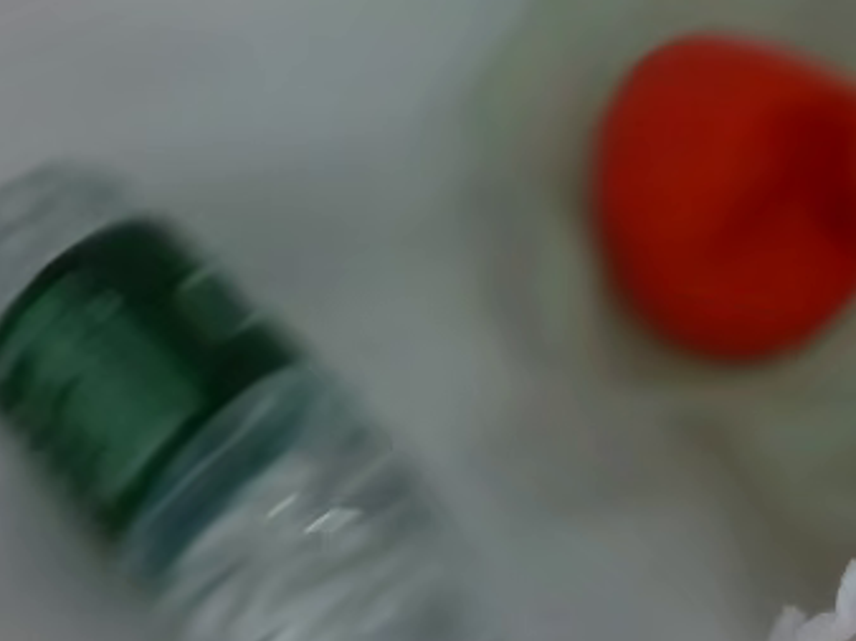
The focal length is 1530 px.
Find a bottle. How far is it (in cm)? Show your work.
Pixel: (287, 540)
Edge pixels: (146, 587), (364, 413)
Apparent span = √((364 − 146)² + (587 − 413)²) = 279 px
True span ≈ 6.0 cm
Depth = focal length × true span ÷ apparent span = 1530 × 6.0 ÷ 279 = 32.9 cm
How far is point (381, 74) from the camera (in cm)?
47.4
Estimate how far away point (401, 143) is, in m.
0.459
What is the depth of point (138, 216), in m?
0.358
